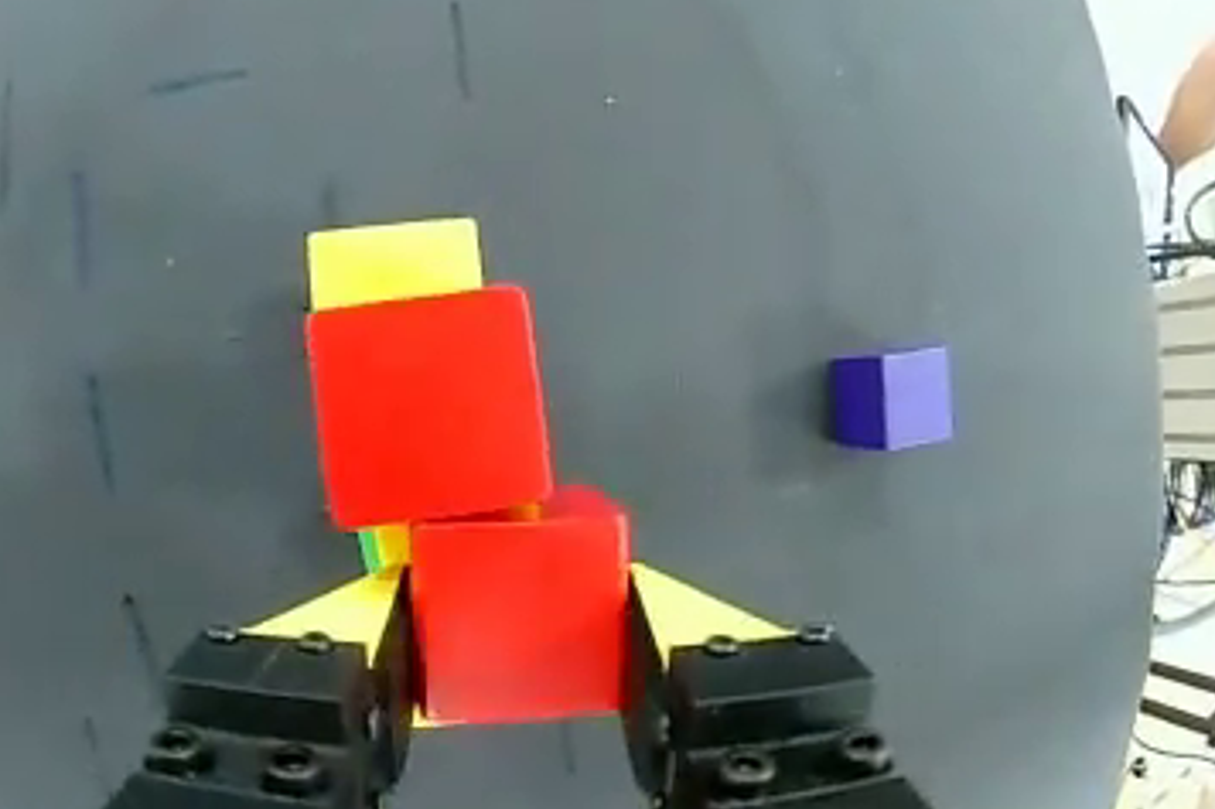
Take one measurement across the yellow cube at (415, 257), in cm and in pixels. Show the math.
Actual size ≈ 3.0 cm
Endpoints: (309, 273), (478, 249)
Size in pixels = √((478 − 309)² + (273 − 249)²) = 171 px
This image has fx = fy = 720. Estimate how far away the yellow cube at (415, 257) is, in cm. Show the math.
Depth = focal length × actual size ÷ size in pixels = 720 × 3.0 ÷ 171 = 12.6 cm
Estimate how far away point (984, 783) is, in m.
0.222
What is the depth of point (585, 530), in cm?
9.4
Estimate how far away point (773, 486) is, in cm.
22.2
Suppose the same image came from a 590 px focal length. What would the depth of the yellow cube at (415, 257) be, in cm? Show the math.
Depth = focal length × actual size ÷ size in pixels = 590 × 3.0 ÷ 171 = 10.4 cm
